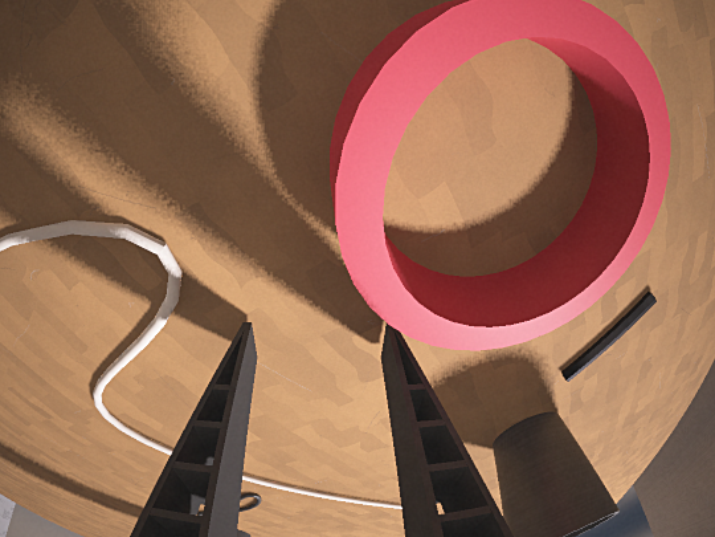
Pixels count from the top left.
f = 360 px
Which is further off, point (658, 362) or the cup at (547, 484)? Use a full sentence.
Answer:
In terms of distance to the camera, between point (658, 362) and the cup at (547, 484) the larger belongs to point (658, 362).
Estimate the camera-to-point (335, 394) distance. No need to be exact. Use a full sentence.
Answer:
From the lens, point (335, 394) is about 0.15 metres away.
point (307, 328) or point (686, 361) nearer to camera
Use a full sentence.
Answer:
The nearer to the camera, of point (307, 328) and point (686, 361), is point (307, 328).
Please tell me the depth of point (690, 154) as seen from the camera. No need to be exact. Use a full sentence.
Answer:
Point (690, 154) appears at a camera distance of 0.10 metres.
